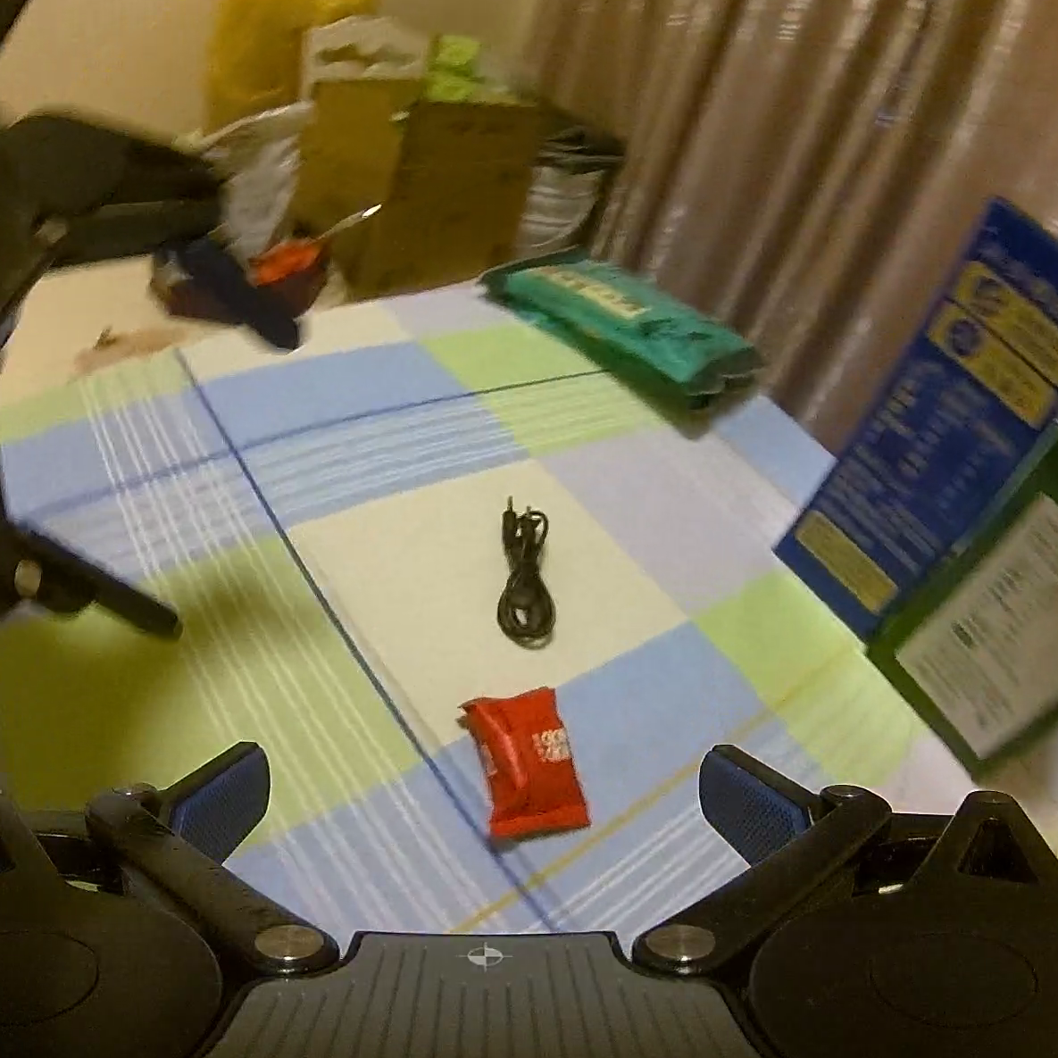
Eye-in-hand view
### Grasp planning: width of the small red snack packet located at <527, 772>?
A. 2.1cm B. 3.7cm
B

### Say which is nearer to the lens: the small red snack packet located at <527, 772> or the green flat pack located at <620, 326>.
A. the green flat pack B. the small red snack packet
B

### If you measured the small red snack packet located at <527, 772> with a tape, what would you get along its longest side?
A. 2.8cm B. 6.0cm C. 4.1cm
B

